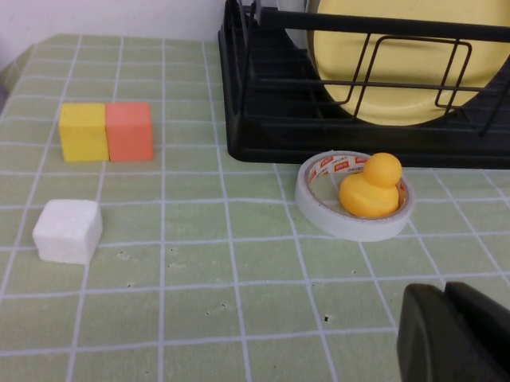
Planning a pinch grasp on the yellow-and-orange block: how wide is it?
[A] 5 cm
[B] 9 cm
=> [A]
Let's figure out how wide the white cube is.
[A] 11 cm
[B] 4 cm
[C] 7 cm
=> [B]
Find the distance between the little yellow duck and the camera.
[A] 392 cm
[B] 83 cm
[C] 181 cm
[D] 39 cm
=> [D]
In this image, which is closer: the white cube or the tape roll?
[A] the tape roll
[B] the white cube
=> [B]
Check the length of the yellow-and-orange block.
[A] 7 cm
[B] 13 cm
[C] 38 cm
[D] 22 cm
=> [A]
i need the depth for the yellow-and-orange block
[A] 64 cm
[B] 41 cm
=> [B]
